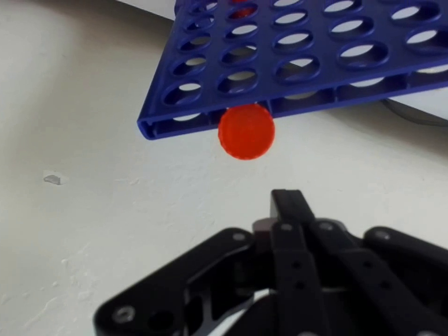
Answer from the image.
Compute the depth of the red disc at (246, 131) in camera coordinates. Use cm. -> 18.8 centimeters
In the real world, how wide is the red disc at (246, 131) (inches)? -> 1.2 inches
